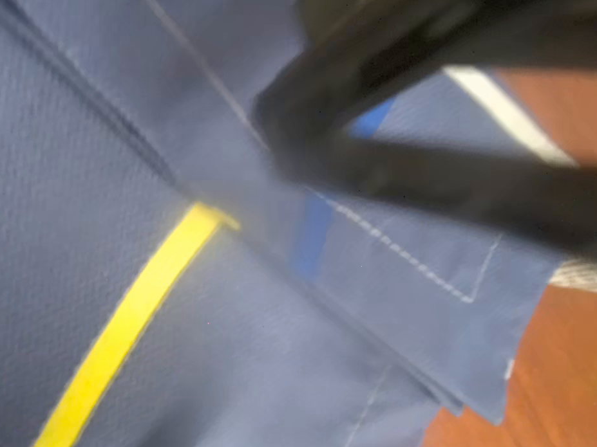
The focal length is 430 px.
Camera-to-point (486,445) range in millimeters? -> The camera sees point (486,445) at a depth of 198mm.
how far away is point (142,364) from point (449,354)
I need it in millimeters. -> As the crow flies, point (449,354) to point (142,364) is 125mm.
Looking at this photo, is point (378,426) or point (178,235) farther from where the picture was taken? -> When point (378,426) and point (178,235) are compared by camera distance, the farther is point (378,426).
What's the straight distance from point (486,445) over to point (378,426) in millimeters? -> The estimated distance from point (378,426) to point (486,445) is 64mm.
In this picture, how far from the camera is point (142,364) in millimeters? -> The distance from the camera to point (142,364) is 112mm.
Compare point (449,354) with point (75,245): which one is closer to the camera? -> Depth-wise, of point (449,354) and point (75,245), the nearer is point (75,245).
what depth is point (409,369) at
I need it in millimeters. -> Point (409,369) lies at roughly 172mm from the camera.
